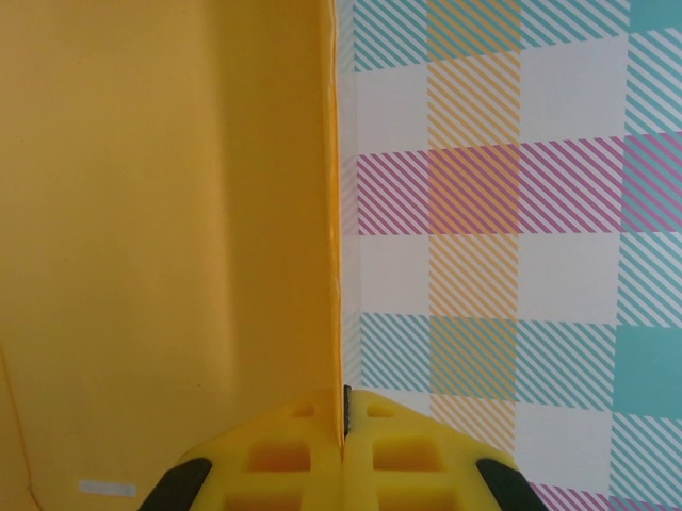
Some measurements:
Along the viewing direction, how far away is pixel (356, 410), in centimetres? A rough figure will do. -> 8cm
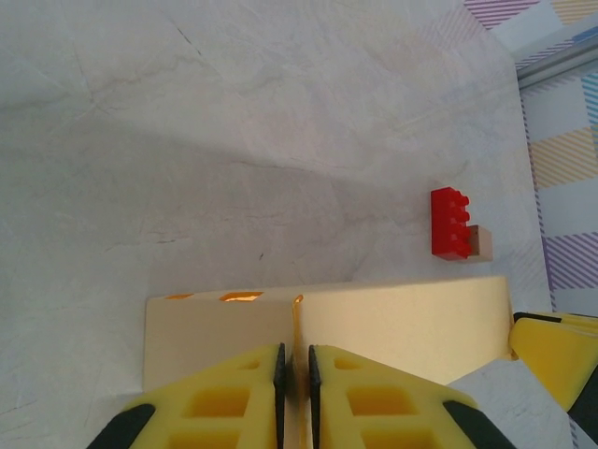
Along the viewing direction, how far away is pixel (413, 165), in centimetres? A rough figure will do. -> 34cm
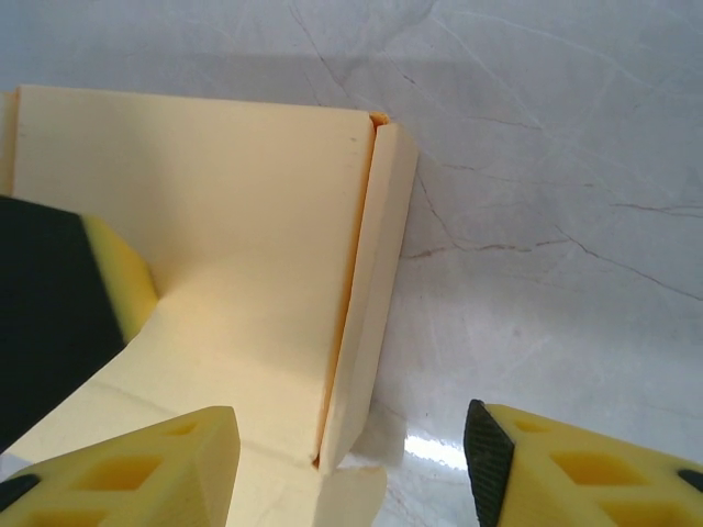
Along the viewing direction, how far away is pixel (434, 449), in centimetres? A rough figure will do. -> 16cm
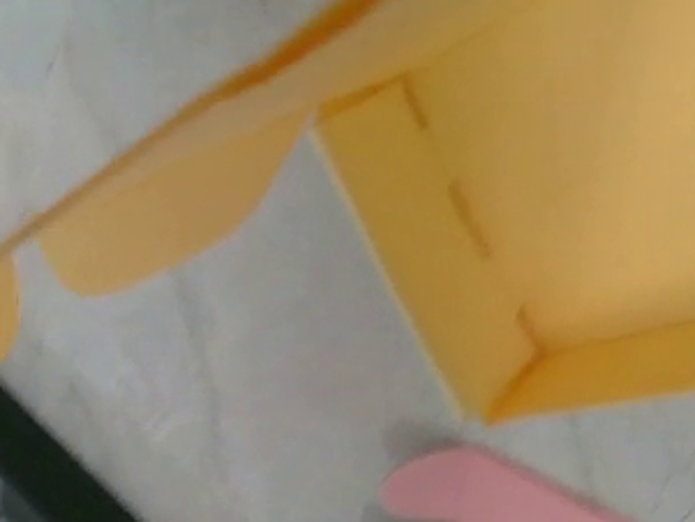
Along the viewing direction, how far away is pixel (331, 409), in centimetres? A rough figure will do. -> 38cm
